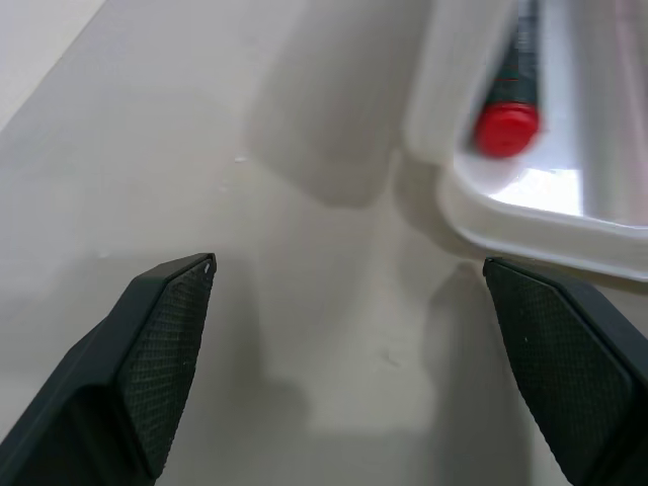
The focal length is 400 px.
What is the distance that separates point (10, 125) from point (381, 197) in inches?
5.73

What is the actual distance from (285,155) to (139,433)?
9.6 centimetres

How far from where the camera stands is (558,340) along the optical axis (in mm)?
72

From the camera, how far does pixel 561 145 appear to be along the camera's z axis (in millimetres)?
126

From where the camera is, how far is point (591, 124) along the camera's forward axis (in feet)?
0.426

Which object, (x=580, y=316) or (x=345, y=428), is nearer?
(x=580, y=316)

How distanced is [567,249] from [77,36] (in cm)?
21.5

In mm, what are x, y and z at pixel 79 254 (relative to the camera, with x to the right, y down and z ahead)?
(-74, 3, 119)

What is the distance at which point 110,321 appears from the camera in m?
0.065

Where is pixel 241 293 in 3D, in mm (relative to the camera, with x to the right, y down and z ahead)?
(-23, 13, 110)

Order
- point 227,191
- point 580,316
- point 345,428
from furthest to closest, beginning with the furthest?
point 227,191 > point 345,428 > point 580,316

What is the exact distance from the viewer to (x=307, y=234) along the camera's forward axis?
0.388 ft

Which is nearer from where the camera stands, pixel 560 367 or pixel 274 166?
pixel 560 367

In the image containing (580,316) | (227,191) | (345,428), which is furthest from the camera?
(227,191)

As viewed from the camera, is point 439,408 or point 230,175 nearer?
point 439,408

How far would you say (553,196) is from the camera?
11.7cm

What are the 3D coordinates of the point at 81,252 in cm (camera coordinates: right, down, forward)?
(-7.3, 0.2, 11.9)

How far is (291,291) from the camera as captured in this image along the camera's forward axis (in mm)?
110

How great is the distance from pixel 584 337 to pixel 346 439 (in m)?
0.055

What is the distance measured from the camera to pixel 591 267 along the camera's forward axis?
0.105 metres

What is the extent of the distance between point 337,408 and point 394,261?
0.043 metres

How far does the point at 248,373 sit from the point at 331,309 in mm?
27

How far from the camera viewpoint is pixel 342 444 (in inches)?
3.57
